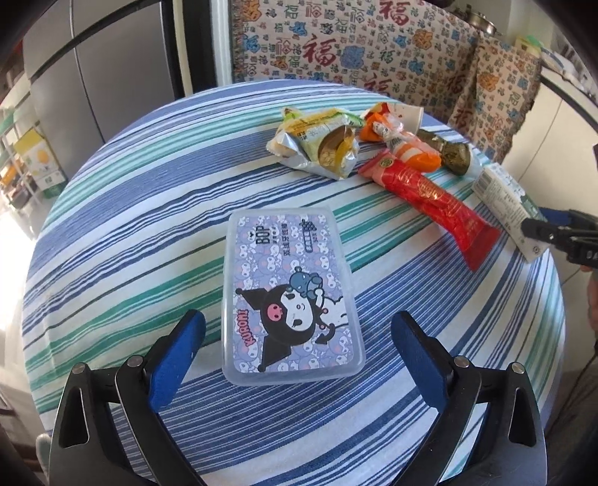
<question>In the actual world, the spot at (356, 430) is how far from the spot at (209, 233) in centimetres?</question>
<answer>15.2 centimeters</answer>
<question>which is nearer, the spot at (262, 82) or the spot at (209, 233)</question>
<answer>the spot at (209, 233)</answer>
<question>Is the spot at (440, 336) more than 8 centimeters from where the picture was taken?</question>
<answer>yes</answer>
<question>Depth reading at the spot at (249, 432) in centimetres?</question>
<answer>8.6 centimeters</answer>
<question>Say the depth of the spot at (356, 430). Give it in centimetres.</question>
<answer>8.8 centimeters</answer>
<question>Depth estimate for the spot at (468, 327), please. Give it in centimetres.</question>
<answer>12.1 centimeters</answer>
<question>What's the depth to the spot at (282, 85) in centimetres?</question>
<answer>34.8 centimeters</answer>
